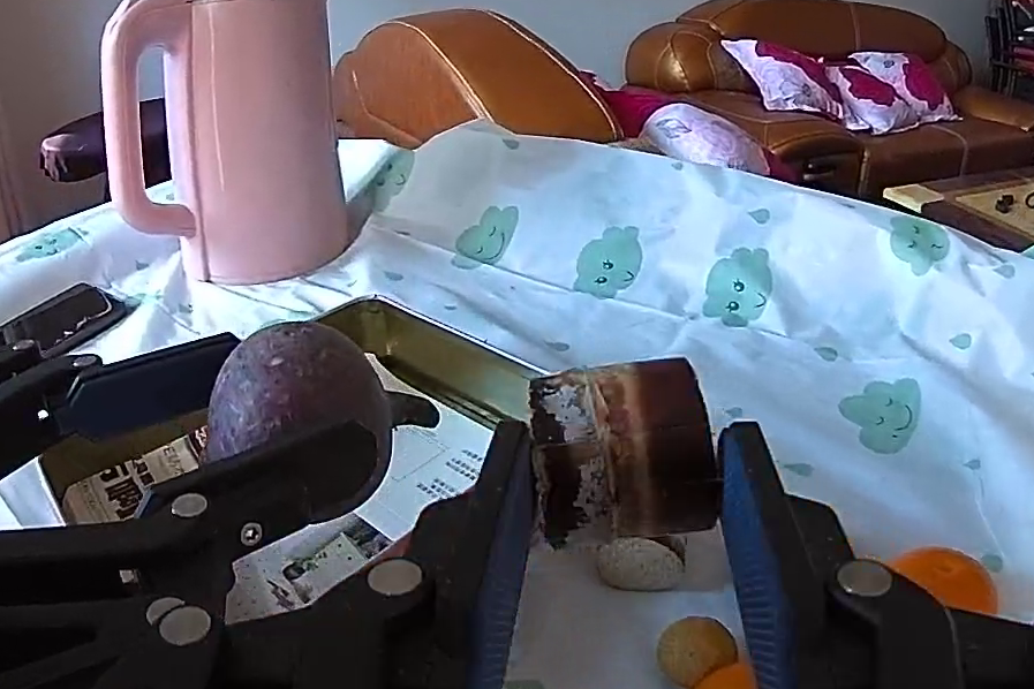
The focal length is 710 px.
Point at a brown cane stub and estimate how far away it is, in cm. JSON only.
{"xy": [623, 452], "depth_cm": 11.1}
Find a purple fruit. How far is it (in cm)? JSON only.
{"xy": [289, 379], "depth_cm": 14.4}
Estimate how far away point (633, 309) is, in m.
0.45
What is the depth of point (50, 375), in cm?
13.2
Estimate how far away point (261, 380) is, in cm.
14.4
